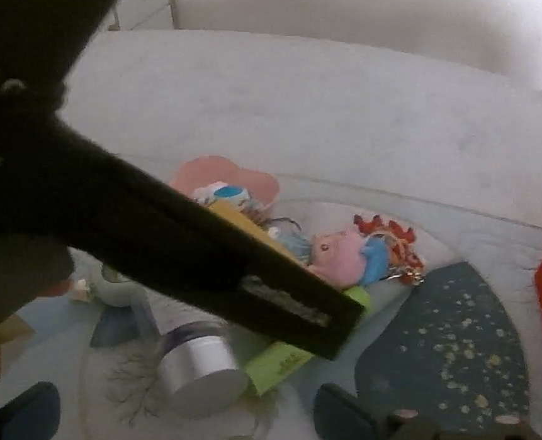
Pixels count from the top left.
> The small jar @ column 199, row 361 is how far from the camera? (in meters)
That's 0.191 meters.
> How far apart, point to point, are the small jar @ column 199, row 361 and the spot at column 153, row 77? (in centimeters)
Best guess: 38.4 centimeters.
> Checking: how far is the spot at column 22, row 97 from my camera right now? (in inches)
I'd say 3.0 inches.
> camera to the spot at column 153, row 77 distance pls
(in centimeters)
49.2 centimeters from the camera.
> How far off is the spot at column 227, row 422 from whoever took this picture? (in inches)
Looks like 8.0 inches.
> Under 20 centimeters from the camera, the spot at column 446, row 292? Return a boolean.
false
